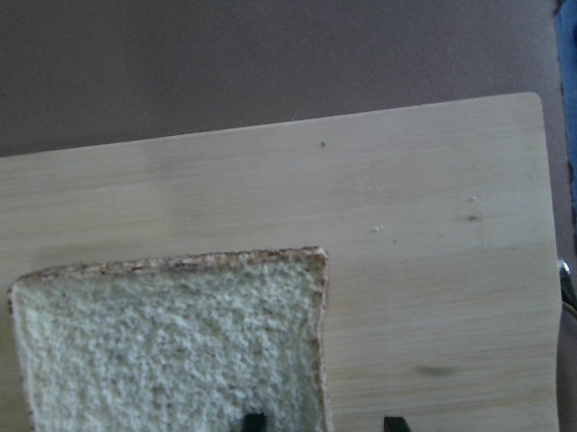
Now find how far the surface at <82, 355> is from the surface at <303, 302>. Give it in cm. Number only.
8.2
How far is it from the surface at <45, 302> over to the surface at <155, 48>? Give it in cm. Number only.
10.7
How far is the surface at <453, 54> away from the surface at <465, 132>? Give it in cm. Number only.
3.5
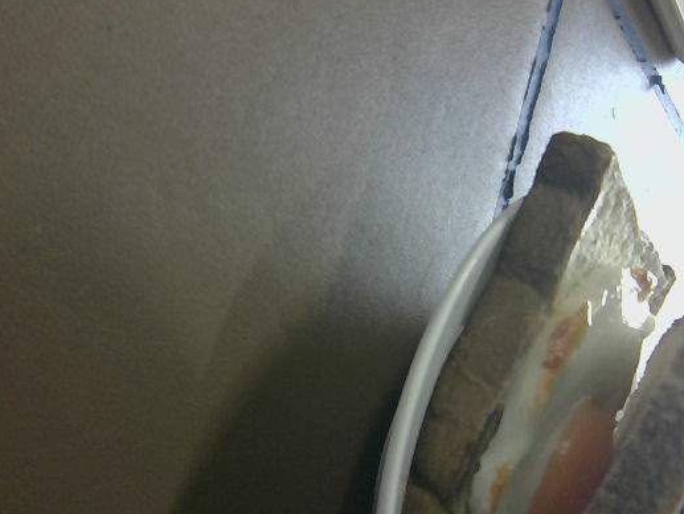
Now find how far the surface at <277, 219> is from the surface at <562, 21>. Give it in cm. Number only.
16.9
How far is it from the surface at <613, 53> over to the surface at <23, 252>? Give it in cm. Number only.
27.7
How far is the surface at <637, 163> away from the surface at <8, 375>? Give it in cm. Number only.
31.8
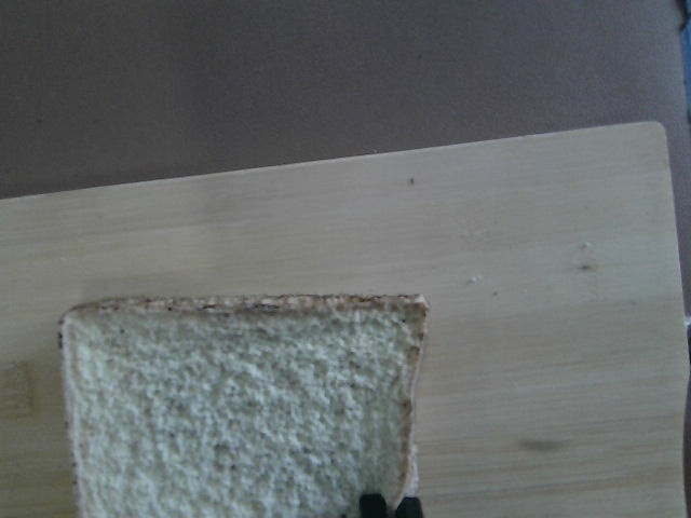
Now find how far the surface at <206, 364> is from the surface at <444, 396>. Give it in cm. Number only.
7.7
How far is it from the surface at <649, 401> over to the surface at <655, 28>? Give it in cm. Number only.
12.7
How far is the surface at <470, 246> away from the surface at <281, 183>? Give it in cm. Number only.
6.6
